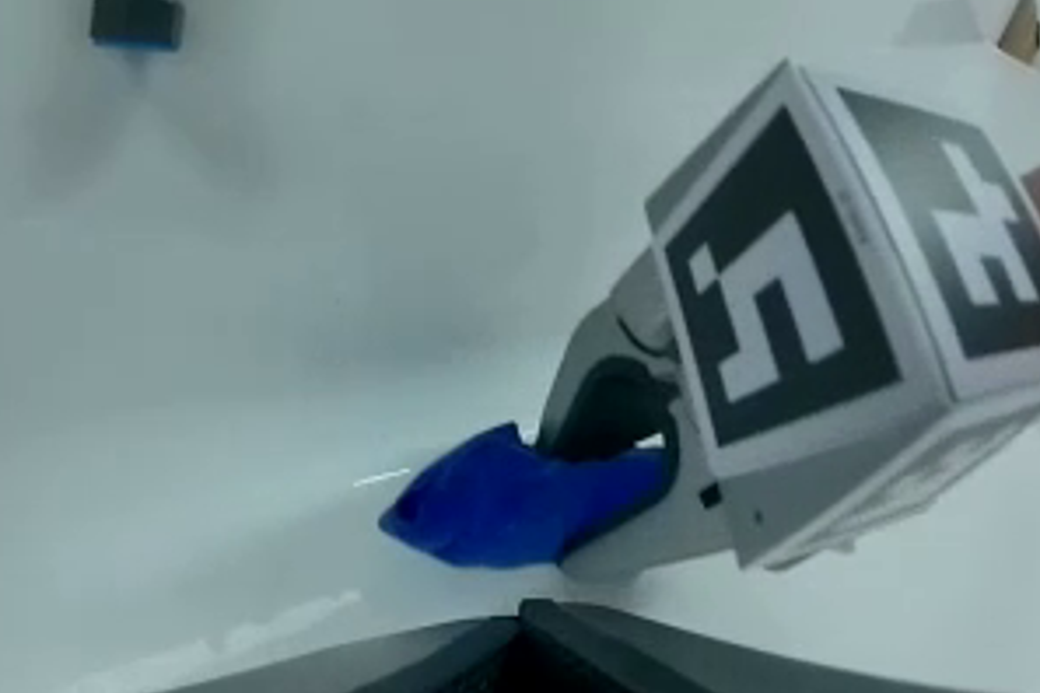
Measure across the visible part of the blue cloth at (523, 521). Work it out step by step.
Actual size ≈ 4.8 cm
Edge pixels: (523, 442), (523, 565)
Apparent size = 565 − 442 = 123 px
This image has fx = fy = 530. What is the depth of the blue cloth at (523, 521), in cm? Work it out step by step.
Distance = focal length × actual size ÷ apparent size = 530 × 4.8 ÷ 123 = 20.7 cm
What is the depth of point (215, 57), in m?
0.13
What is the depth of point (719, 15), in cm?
23.4
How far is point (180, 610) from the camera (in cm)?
16.0
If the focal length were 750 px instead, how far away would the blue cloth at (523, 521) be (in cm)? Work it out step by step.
Distance = focal length × actual size ÷ apparent size = 750 × 4.8 ÷ 123 = 29.3 cm
